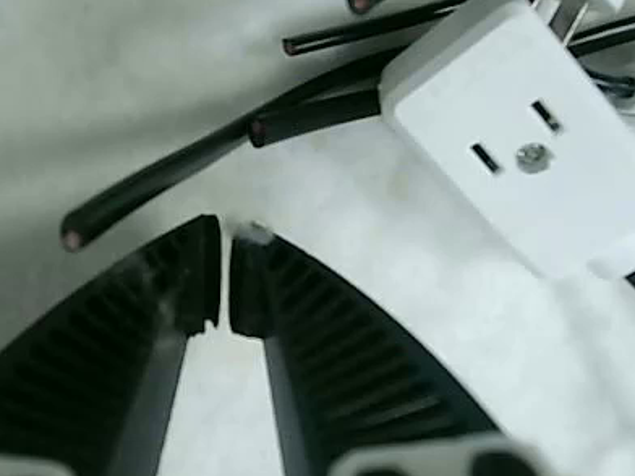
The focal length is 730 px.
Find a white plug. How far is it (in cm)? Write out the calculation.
Location: (488, 96)
Opposite edges: (469, 201), (601, 95)
Apparent size = √((601 - 469)² + (201 - 95)²) = 169 px
True size ≈ 2.7 cm
Depth = focal length · true size / apparent size = 730 · 2.7 / 169 = 11.7 cm
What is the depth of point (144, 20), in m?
0.136
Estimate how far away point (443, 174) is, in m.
0.126
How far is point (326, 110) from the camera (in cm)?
13.3
